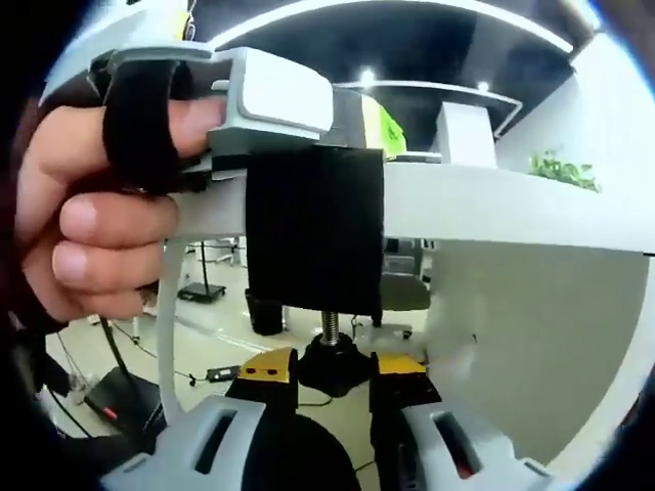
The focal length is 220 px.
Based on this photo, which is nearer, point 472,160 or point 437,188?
point 437,188

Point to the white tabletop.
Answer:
(481, 205)

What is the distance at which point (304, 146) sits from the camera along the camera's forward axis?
66mm

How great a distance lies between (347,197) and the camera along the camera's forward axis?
67mm

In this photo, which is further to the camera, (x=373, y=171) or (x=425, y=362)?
(x=425, y=362)

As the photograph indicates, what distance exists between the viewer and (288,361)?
8.7 centimetres

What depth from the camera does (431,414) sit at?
0.048 metres

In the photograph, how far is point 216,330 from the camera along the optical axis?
1304 mm

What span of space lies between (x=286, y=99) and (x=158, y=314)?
26.38 inches

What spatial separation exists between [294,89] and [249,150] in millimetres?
26

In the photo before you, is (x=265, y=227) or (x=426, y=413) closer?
(x=426, y=413)

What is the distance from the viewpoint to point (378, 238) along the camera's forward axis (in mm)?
66

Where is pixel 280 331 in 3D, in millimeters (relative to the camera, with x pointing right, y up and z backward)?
(-400, -614, -1422)

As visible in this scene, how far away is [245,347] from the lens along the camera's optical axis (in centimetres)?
116.4

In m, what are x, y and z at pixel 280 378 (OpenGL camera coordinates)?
(-0.023, -0.054, -0.073)

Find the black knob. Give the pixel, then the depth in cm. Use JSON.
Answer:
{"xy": [333, 365], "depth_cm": 9.0}

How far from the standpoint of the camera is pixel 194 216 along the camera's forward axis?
0.081 meters

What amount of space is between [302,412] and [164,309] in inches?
25.70

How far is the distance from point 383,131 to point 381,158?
34mm
